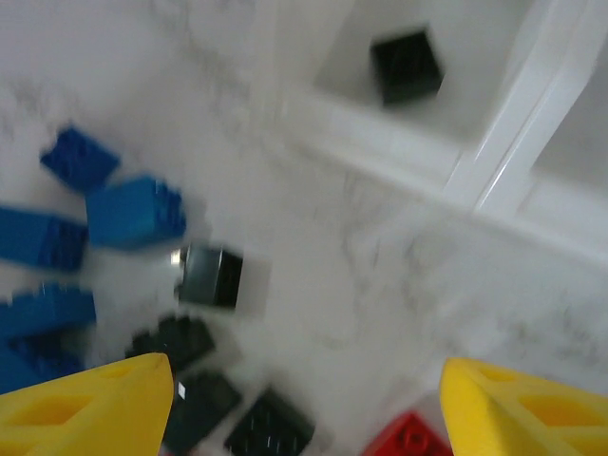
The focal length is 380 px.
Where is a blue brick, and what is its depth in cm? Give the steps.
Pixel: (136, 214)
Endpoints: (126, 182), (142, 246)
Apparent span = sqrt((142 - 126)^2 + (246 - 182)^2) = 66 px
Actual span ≈ 3.6 cm
Depth = focal length * actual span / apparent span = 380 * 3.6 / 66 = 20.7 cm
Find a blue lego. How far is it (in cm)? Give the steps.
Pixel: (79, 161)
Endpoints: (63, 182), (95, 140)
Apparent span = sqrt((95 - 63)^2 + (182 - 140)^2) = 53 px
Actual span ≈ 3.0 cm
Depth = focal length * actual span / apparent span = 380 * 3.0 / 53 = 21.5 cm
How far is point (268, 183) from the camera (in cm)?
22.1
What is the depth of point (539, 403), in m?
0.070
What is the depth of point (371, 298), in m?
0.199
